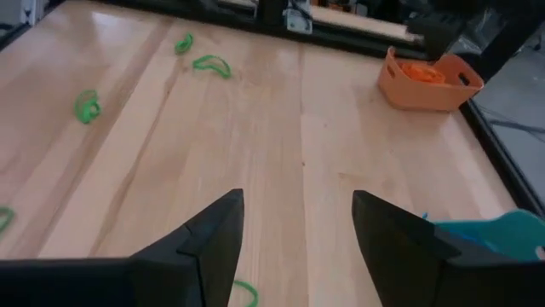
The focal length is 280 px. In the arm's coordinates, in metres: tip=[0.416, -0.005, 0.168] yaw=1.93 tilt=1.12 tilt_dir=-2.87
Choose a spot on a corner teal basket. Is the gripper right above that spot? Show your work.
Corner teal basket: at (512, 234)
Going straight down, the gripper lands: below the image
Error right in the image ≈ 0.273 m
Error up in the image ≈ 0.077 m
Image right, in the arm's axes = (cos(yaw), sin(yaw)) = (cos(1.93), sin(1.93)) = (-0.352, 0.936)
Image up, in the arm's axes = (-sin(yaw), cos(yaw)) = (-0.936, -0.352)
Move = error right · image right + error up · image up = 0.273 · (-0.352, 0.936) + 0.077 · (-0.936, -0.352) = (-0.168, 0.228) m
Goal = tip + move = (0.416, -0.005) + (-0.168, 0.228) = (0.248, 0.223) m
Length of the move = √((-0.168)² + 0.228²) = 0.283 m
Lined up (within 0.02 m)? 0.283 ≥ 0.02, so no
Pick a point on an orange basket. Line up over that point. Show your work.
Orange basket: at (411, 94)
Going straight down, the gripper lands: below the image
Error right in the image ≈ 0.229 m
Error up in the image ≈ 0.304 m
Image right, in the arm's axes = (cos(yaw), sin(yaw)) = (cos(1.93), sin(1.93)) = (-0.352, 0.936)
Image up, in the arm's axes = (-sin(yaw), cos(yaw)) = (-0.936, -0.352)
Move = error right · image right + error up · image up = 0.229 · (-0.352, 0.936) + 0.304 · (-0.936, -0.352) = (-0.365, 0.107) m
Goal = tip + move = (0.416, -0.005) + (-0.365, 0.107) = (0.051, 0.102) m
Length of the move = √((-0.365)² + 0.107²) = 0.380 m
Lined up to begin with (within 0.02 m)? 0.380 ≥ 0.02, so no
